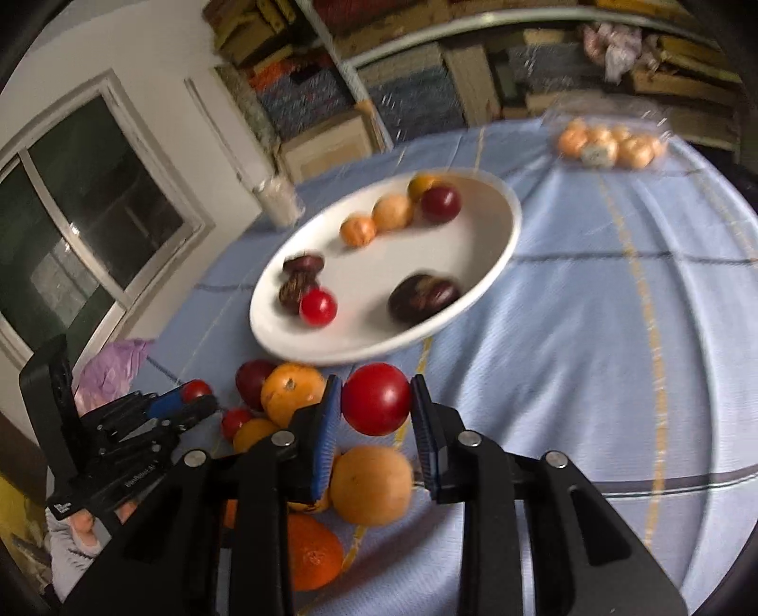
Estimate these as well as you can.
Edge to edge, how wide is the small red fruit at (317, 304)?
29 millimetres.

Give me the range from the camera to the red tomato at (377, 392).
105 millimetres.

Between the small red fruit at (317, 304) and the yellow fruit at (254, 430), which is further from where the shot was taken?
The small red fruit.

